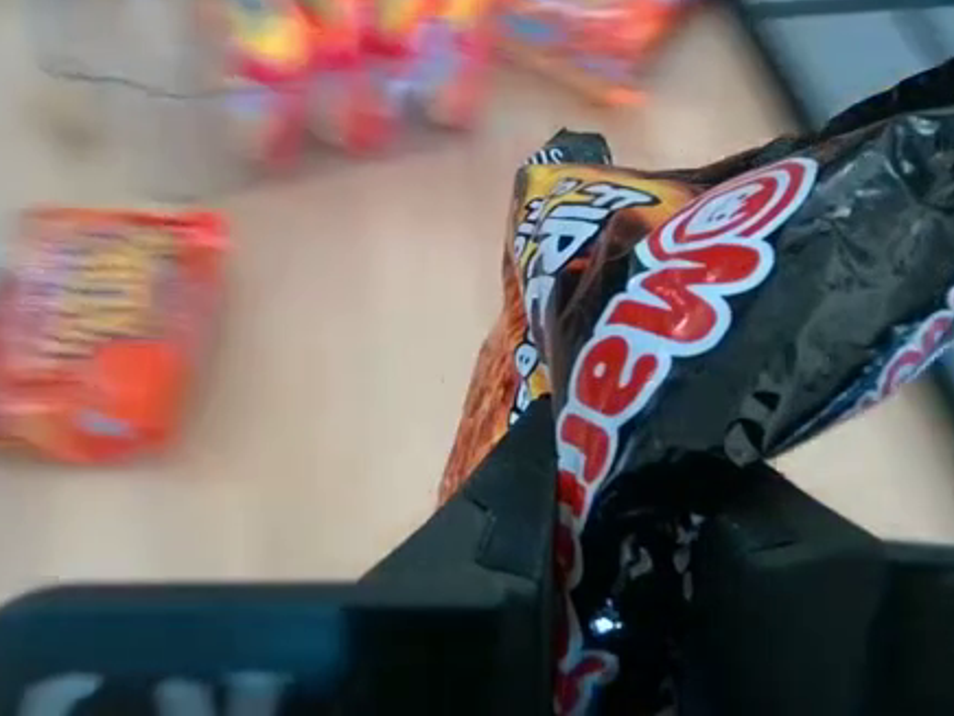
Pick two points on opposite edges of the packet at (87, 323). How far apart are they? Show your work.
Physical size ~ 13.8 cm
Edges: (44, 456), (125, 210)
Apparent size = sqrt((125 - 44)**2 + (456 - 210)**2) = 259 px
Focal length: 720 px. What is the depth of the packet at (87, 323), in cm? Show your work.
Distance from the camera = focal length * physical size / apparent size = 720 * 13.8 / 259 = 38.4 cm
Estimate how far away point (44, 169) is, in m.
0.453
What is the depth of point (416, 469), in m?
0.369
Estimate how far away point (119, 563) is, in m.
0.336
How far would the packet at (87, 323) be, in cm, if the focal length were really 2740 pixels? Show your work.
Distance from the camera = focal length * physical size / apparent size = 2740 * 13.8 / 259 = 146.0 cm
